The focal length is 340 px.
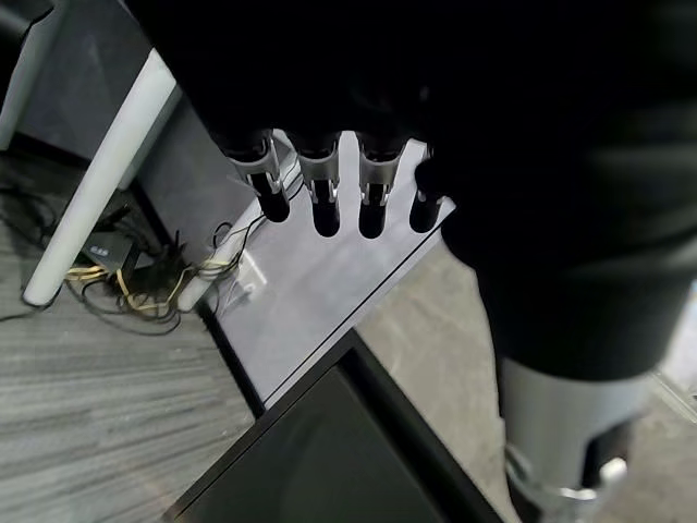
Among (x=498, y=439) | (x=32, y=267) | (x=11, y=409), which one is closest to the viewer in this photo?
(x=498, y=439)

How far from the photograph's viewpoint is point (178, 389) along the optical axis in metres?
0.871

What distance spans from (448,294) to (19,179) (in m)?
1.324

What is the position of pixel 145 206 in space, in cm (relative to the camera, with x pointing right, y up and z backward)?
(-82.9, 29.7, -133.7)

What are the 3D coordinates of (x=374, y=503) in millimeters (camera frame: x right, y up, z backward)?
(17, -212, -326)

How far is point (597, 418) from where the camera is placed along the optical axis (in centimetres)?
7.5

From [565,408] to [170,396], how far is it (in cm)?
95.6

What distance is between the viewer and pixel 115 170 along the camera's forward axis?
2.396 feet

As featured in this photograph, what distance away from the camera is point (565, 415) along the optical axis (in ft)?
0.253

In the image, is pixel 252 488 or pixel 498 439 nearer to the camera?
pixel 498 439

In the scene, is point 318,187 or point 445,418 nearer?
point 318,187

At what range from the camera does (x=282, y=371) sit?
3.116ft

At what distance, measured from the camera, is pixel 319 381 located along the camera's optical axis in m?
0.376

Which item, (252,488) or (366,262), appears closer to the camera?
(252,488)

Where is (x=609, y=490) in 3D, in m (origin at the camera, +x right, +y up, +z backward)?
(0.068, -0.056, -0.091)

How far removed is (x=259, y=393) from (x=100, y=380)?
37.7 cm

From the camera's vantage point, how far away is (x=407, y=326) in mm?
335

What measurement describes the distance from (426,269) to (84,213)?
771 millimetres

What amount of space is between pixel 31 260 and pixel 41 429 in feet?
1.501

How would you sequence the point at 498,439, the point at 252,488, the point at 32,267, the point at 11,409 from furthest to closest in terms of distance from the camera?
the point at 32,267 > the point at 11,409 > the point at 252,488 > the point at 498,439

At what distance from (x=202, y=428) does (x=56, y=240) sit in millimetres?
536

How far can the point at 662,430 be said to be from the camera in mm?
241

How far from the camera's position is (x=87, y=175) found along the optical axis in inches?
29.11
